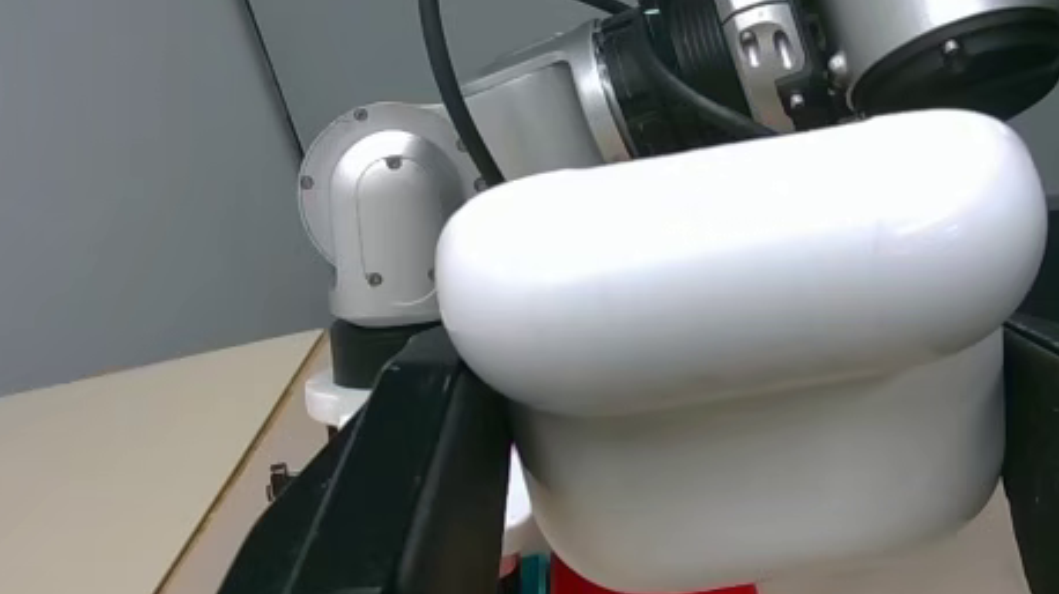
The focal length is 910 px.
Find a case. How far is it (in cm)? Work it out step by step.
Position in the image: (754, 338)
Edge pixels: (509, 401), (1006, 319)
Apparent span = √((1006 - 509)² + (401 - 319)²) = 504 px
Actual span ≈ 4.4 cm
Distance = focal length · actual span / apparent span = 910 · 4.4 / 504 = 7.9 cm
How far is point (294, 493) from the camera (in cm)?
6.8
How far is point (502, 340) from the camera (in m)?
0.075
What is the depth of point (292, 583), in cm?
6.2
